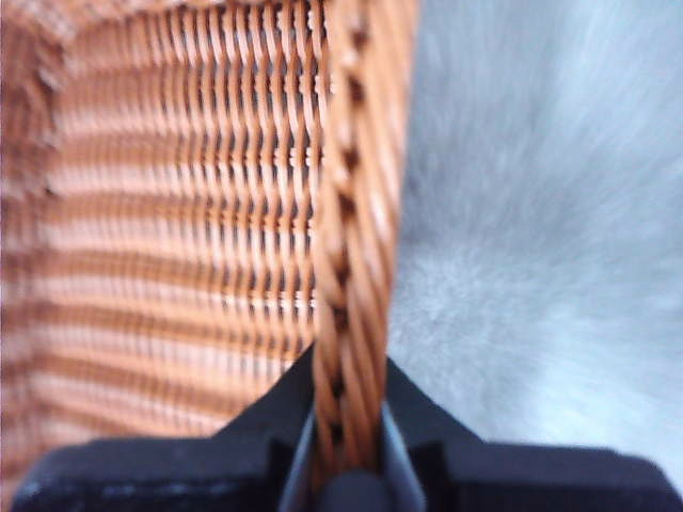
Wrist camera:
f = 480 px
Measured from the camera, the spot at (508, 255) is 0.16 metres away.
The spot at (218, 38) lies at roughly 0.18 metres from the camera.
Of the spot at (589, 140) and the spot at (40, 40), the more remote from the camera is the spot at (40, 40).
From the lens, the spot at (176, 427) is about 0.19 metres away.
